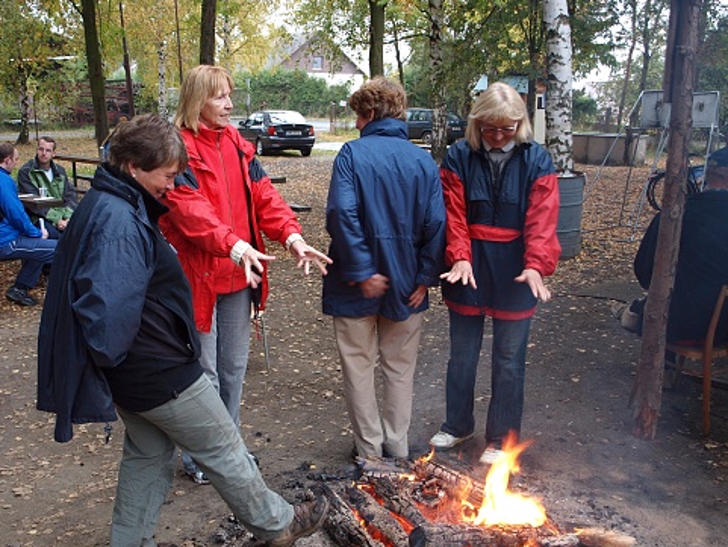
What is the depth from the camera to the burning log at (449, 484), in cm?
391.8
